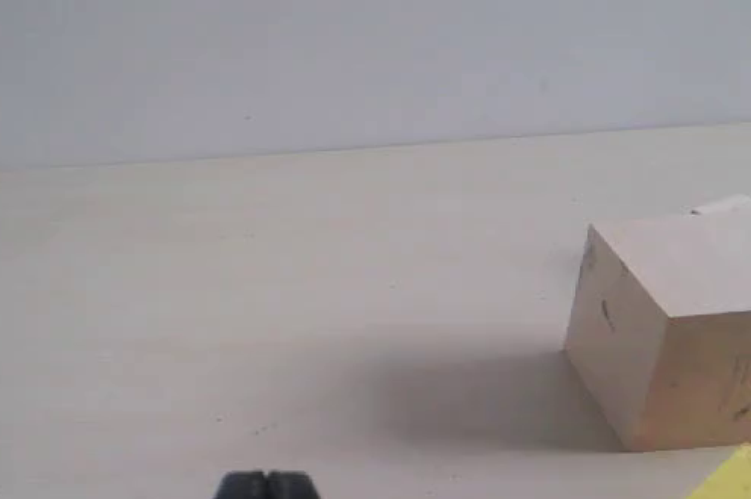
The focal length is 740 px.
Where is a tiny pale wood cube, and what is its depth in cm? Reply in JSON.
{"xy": [659, 331], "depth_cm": 31.3}
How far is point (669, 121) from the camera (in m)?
0.66
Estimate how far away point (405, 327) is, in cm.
44.5
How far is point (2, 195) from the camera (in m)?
0.64
